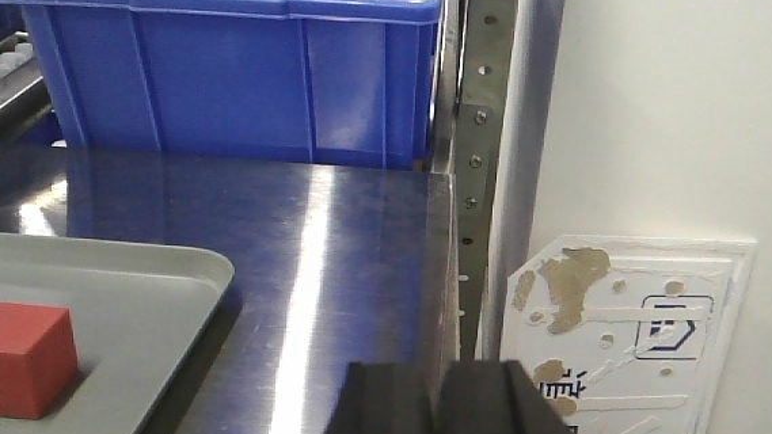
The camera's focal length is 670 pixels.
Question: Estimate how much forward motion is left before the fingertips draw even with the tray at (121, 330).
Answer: 0.201 m

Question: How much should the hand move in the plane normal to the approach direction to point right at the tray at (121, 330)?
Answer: 0.156 m left, 0.101 m down

